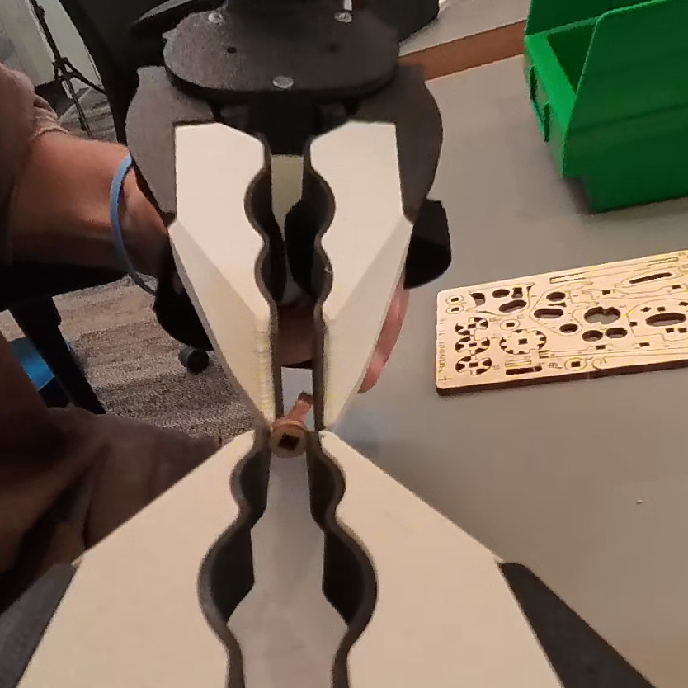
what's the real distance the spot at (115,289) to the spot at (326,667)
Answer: 216.9 cm
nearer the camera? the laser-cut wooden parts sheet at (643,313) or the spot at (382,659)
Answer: the spot at (382,659)
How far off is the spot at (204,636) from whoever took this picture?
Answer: 7.5 cm
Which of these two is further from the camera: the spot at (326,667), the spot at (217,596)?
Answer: the spot at (326,667)
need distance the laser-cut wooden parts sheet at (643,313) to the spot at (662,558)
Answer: 14.4 cm
